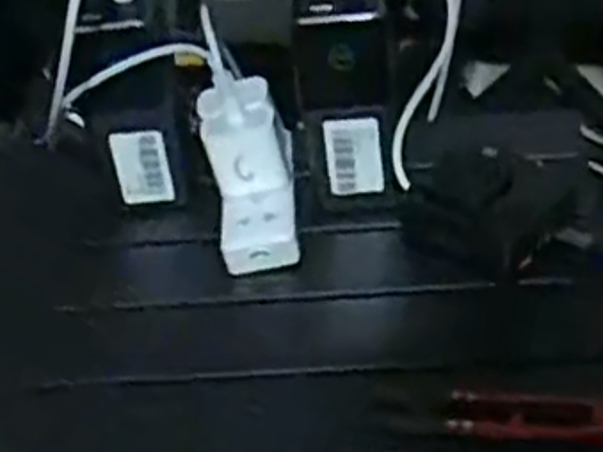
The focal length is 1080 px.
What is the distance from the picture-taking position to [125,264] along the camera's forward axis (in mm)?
642

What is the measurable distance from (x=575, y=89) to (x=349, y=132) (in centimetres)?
88.4

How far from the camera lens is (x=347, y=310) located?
0.609m

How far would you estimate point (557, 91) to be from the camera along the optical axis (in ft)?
4.733

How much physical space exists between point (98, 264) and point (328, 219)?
14.1 centimetres

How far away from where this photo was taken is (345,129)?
2.015ft

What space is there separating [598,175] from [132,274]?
29.38 inches

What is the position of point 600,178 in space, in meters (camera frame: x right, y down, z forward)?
(0.344, -0.054, 1.233)

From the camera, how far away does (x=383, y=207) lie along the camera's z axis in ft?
2.112

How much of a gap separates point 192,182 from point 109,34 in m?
0.114

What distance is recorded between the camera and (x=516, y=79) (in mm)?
1512

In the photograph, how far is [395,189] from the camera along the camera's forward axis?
0.643m

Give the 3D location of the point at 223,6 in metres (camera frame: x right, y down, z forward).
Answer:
(-0.081, -0.230, 1.139)

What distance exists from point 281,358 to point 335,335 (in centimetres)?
3.8

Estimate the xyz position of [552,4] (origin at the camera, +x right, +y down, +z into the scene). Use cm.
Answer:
(33.7, -29.7, 144.0)

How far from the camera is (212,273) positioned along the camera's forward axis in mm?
618

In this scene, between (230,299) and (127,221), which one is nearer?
(230,299)

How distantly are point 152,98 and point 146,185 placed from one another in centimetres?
6.3

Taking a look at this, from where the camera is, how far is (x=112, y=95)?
2.057 ft
